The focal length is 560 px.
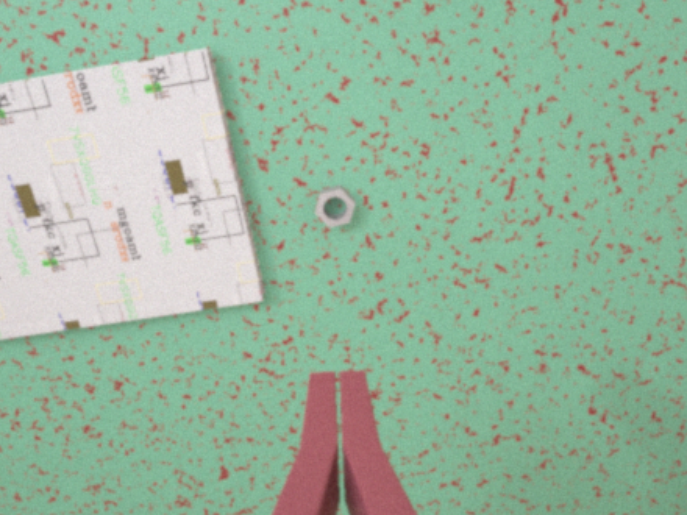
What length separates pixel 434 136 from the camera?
0.971 ft

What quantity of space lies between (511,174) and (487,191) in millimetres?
15

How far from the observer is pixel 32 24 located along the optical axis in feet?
0.899

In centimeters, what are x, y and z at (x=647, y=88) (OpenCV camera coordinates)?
(15.6, -8.7, 28.8)

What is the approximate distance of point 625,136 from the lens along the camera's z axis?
297mm

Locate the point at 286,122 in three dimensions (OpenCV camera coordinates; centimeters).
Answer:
(-3.0, -7.1, 29.2)

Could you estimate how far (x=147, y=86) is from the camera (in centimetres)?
27.5

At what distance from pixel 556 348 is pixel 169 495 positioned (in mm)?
271

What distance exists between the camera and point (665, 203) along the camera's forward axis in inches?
12.23

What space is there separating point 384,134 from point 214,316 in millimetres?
144

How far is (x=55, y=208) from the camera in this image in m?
0.296

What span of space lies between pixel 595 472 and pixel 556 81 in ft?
0.838

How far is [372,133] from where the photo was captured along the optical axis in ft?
0.968

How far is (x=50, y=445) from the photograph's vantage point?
364 millimetres
